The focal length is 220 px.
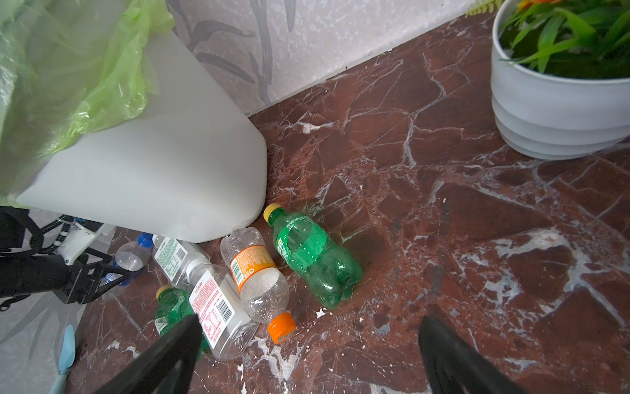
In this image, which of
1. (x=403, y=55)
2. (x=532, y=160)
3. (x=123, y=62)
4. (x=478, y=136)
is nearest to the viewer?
(x=123, y=62)

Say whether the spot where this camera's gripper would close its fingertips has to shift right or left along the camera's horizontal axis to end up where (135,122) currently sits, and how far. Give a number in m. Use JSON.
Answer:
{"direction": "left", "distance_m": 0.158}

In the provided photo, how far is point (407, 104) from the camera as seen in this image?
328mm

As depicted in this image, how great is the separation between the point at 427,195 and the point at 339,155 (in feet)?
0.466

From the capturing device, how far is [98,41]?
0.183 m

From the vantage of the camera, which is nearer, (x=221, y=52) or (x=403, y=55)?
(x=403, y=55)

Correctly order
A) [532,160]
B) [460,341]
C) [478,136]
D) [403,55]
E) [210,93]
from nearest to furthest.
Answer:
[460,341], [532,160], [478,136], [210,93], [403,55]

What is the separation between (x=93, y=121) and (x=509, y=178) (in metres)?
0.392

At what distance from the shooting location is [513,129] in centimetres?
20.8

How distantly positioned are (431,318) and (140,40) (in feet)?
0.941

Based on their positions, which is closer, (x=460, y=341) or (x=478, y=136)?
(x=460, y=341)

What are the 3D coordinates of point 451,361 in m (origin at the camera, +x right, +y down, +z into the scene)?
(0.047, 0.050, 0.073)

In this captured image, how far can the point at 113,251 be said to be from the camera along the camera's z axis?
0.633m

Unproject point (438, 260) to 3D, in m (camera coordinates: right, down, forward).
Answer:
(0.141, 0.062, 0.237)

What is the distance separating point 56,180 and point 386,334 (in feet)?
1.148

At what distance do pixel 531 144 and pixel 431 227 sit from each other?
11.4 centimetres

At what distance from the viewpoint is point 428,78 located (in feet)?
1.069

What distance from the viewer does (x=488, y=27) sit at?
30.9cm

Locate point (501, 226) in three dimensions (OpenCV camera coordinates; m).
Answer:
(0.195, 0.025, 0.222)

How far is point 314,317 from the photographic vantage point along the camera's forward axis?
0.281 meters

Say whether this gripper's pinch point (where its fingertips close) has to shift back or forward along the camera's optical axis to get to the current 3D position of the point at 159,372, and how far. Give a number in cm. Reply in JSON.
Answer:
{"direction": "back", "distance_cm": 2.6}

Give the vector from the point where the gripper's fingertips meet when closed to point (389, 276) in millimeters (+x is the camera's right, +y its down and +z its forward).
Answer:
(96, 34, 160)

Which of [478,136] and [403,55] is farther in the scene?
[403,55]

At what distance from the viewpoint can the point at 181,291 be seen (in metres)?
0.383

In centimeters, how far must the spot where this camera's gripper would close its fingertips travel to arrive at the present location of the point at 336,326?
19.6

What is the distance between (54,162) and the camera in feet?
0.618

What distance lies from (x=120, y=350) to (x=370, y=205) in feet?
1.836
